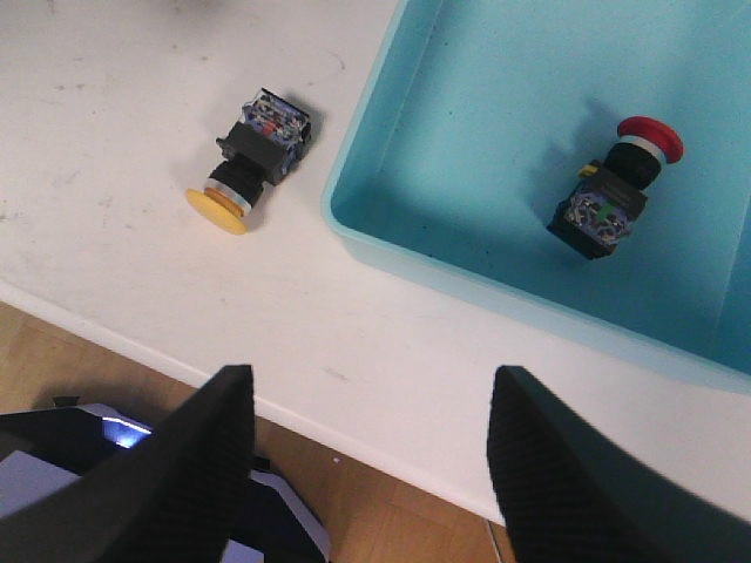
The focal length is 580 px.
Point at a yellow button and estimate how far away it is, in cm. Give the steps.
Pixel: (220, 216)
Opposite edges: (185, 193), (245, 232)
Span in pixels = sqrt((245 - 185)^2 + (232 - 193)^2) = 72 px
Physical span: about 3.8 cm
Distance from the camera = focal length * physical span / span in pixels = 580 * 3.8 / 72 = 30.6 cm
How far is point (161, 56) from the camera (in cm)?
35.4
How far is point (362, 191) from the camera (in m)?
0.327
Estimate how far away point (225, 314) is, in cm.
33.1
